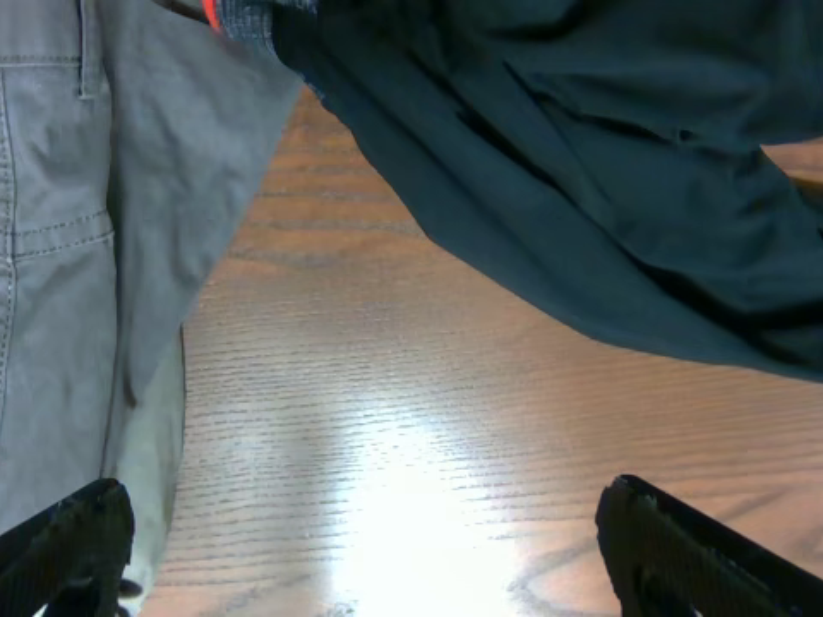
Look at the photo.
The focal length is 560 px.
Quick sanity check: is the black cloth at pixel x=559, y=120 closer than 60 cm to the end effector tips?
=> yes
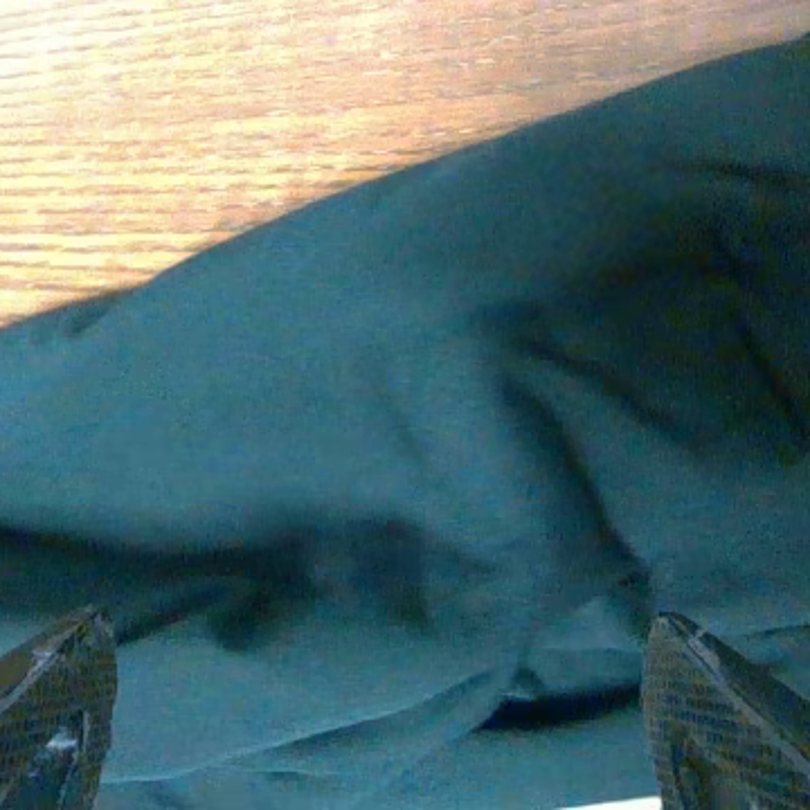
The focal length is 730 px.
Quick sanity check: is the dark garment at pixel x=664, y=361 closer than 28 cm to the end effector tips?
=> yes
